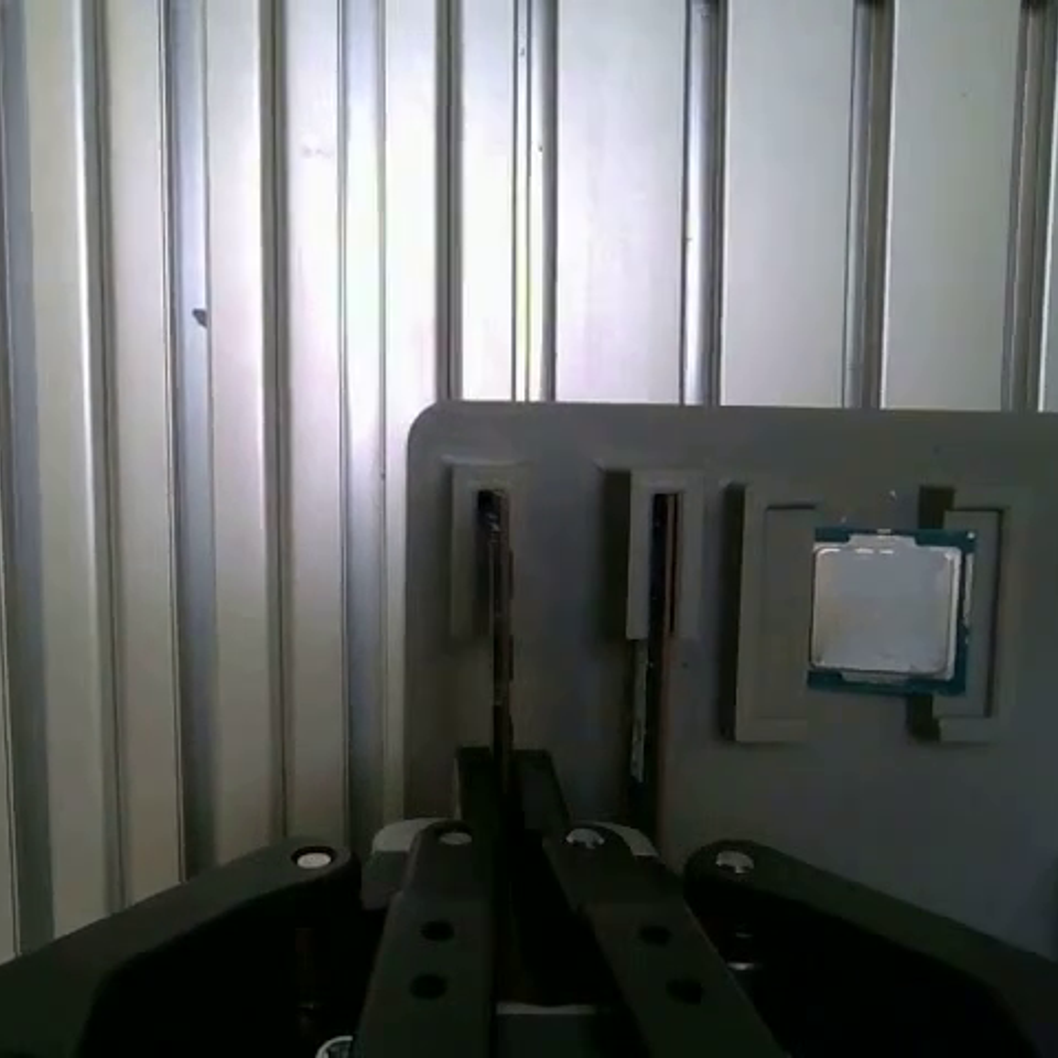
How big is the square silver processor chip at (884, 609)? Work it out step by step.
Physical span ≈ 3.2 cm
Edge pixels: (814, 607), (964, 613)
Apparent span = sqrt((964 - 814)^2 + (613 - 607)^2) = 150 px
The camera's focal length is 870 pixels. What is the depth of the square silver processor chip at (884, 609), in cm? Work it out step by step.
Depth = focal length * physical span / apparent span = 870 * 3.2 / 150 = 18.6 cm
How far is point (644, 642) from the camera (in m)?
0.190
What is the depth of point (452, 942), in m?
0.088
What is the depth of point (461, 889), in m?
0.099
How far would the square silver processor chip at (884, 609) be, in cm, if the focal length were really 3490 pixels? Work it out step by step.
Depth = focal length * physical span / apparent span = 3490 * 3.2 / 150 = 74.5 cm
